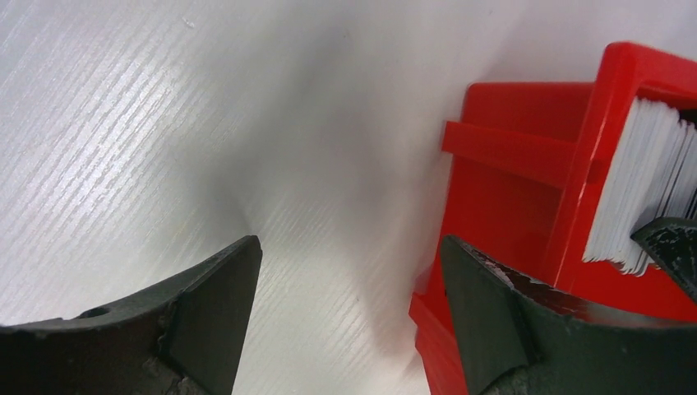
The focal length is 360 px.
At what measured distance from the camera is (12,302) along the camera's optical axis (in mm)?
132

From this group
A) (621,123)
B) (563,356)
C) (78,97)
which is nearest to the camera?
(563,356)

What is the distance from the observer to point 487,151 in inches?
5.38

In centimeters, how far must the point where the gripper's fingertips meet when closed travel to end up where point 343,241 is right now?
2.0

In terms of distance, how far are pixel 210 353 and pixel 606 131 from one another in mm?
123

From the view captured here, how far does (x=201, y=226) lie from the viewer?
0.15m

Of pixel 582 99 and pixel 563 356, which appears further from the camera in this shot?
pixel 582 99

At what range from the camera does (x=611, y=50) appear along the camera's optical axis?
0.311 ft

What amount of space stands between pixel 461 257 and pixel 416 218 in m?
0.06

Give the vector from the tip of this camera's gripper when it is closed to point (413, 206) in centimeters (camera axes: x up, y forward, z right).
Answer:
(1.5, 2.7, 3.1)

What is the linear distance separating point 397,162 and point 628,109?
0.09 meters

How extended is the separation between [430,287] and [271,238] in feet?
0.29

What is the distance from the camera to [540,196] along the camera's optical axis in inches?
4.66

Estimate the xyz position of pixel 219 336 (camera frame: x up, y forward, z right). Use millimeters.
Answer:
(-40, 102, -39)

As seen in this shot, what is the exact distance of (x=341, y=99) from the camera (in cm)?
15.0

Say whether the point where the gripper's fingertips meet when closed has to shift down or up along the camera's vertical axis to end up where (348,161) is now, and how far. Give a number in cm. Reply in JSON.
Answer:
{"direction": "up", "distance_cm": 3.5}

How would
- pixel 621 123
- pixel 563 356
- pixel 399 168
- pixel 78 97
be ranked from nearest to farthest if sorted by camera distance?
pixel 563 356
pixel 621 123
pixel 78 97
pixel 399 168

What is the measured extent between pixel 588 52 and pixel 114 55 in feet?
0.71

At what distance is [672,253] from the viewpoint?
0.11 metres

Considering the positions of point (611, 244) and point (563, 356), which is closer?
point (563, 356)

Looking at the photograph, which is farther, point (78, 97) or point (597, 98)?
point (78, 97)

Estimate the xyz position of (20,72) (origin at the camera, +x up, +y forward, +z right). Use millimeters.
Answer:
(41, 114, -108)

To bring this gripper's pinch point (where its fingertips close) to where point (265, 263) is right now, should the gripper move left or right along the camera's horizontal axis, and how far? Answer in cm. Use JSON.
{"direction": "left", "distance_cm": 3.8}

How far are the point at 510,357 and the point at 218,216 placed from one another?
0.12 m

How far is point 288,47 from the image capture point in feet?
0.45

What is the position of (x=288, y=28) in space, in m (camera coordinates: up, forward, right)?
(0.065, 0.136, -0.025)

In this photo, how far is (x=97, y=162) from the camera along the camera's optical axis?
12.8 centimetres
